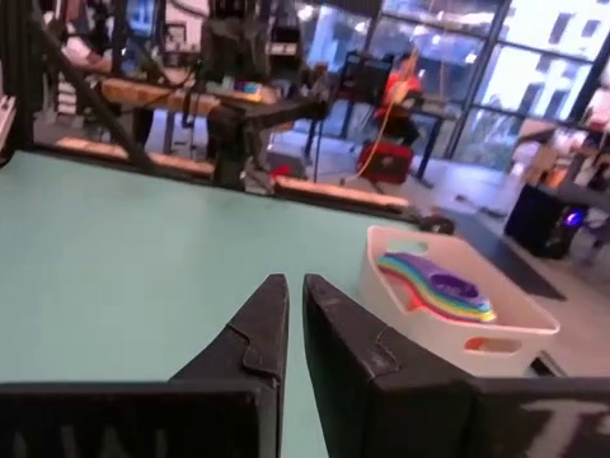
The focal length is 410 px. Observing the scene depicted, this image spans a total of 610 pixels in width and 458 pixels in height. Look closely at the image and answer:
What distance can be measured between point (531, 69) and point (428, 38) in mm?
976

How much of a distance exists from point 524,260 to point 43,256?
342.8cm

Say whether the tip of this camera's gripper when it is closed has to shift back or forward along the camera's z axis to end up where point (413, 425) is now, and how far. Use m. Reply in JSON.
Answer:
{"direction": "back", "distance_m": 0.061}

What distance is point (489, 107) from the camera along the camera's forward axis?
4046 mm

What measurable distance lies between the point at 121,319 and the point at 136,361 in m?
0.06

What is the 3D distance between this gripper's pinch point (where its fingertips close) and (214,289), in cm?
35.9

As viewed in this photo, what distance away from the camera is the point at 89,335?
13.43 inches

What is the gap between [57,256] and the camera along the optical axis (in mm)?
435

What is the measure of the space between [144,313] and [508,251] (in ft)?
11.23

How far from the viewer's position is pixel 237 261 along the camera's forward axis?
52.2 centimetres

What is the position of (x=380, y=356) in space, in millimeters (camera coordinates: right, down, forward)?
(12, 20, 67)

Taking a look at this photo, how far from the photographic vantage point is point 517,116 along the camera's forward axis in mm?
4056

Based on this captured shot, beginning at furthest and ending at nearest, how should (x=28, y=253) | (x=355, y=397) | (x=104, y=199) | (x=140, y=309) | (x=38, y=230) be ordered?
1. (x=104, y=199)
2. (x=38, y=230)
3. (x=28, y=253)
4. (x=140, y=309)
5. (x=355, y=397)

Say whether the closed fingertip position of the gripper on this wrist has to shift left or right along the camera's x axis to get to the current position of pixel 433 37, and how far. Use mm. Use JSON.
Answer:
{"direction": "right", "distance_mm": 1154}

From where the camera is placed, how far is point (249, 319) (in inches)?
3.06

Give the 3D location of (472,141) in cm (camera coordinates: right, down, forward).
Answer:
(158.3, -83.3, 413.2)

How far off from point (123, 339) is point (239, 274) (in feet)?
0.56

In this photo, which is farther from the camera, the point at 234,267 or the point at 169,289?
the point at 234,267

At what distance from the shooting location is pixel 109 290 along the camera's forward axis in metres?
0.40

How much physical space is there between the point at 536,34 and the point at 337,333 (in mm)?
4687

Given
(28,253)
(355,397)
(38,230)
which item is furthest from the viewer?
(38,230)

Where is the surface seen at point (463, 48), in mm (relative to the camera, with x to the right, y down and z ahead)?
(1425, -1634, 3907)

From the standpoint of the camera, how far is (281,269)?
532 millimetres

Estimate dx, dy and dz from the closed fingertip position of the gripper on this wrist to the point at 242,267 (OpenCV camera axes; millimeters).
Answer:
(-78, 30, 402)

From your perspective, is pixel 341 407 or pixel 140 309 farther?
pixel 140 309

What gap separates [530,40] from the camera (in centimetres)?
391.5
